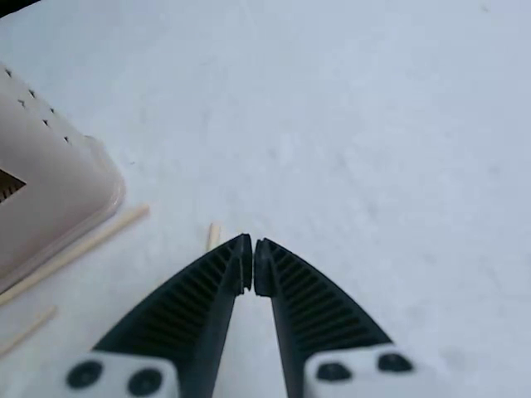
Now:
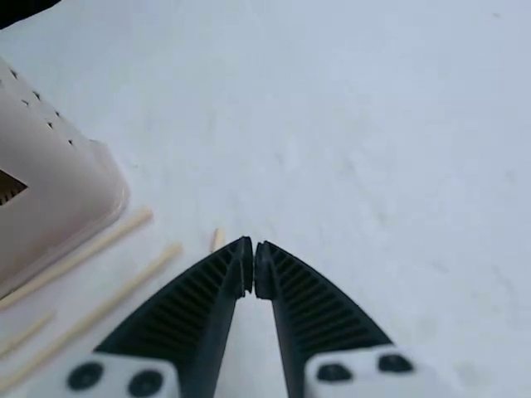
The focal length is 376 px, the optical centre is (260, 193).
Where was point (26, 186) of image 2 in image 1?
[24, 184]
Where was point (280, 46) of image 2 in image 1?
[275, 42]
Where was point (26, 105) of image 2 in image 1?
[22, 104]
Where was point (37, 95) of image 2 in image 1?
[32, 93]
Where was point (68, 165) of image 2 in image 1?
[64, 162]
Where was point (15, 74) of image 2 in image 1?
[9, 72]
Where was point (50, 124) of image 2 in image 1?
[45, 122]
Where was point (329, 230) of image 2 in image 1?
[323, 225]
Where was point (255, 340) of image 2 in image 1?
[250, 333]
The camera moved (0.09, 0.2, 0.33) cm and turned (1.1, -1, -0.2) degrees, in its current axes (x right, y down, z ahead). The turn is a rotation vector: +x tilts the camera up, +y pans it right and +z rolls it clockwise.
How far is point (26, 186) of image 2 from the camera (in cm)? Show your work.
In image 1: (24, 184)
Lens distortion: small
Without the rotation = (24, 184) rotated by (-1.1, 1, 0.2) degrees = (33, 190)
Parallax in x = 33 − 26 = 7 px, too small to triangulate
Depth by eye ≈ 19.3 cm
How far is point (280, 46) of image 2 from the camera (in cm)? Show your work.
In image 1: (275, 42)
Lens distortion: small
Without the rotation = (275, 42) rotated by (-1.1, 1, 0.2) degrees = (282, 50)
Parallax in y = 50 − 46 = 4 px, too small to triangulate
Depth by eye ≈ 28.5 cm
